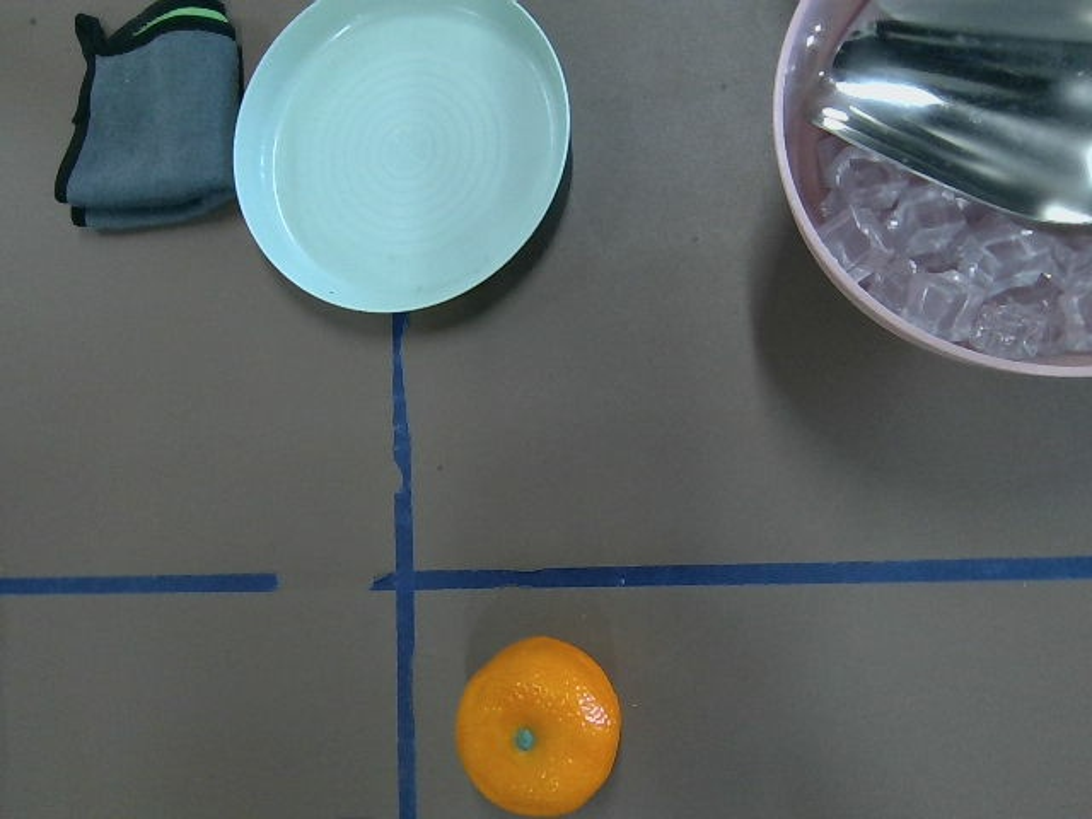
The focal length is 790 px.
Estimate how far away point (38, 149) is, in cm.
48.3
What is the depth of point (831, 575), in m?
0.371
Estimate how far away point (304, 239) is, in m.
0.435
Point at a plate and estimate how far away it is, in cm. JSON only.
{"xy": [403, 127], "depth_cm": 43.2}
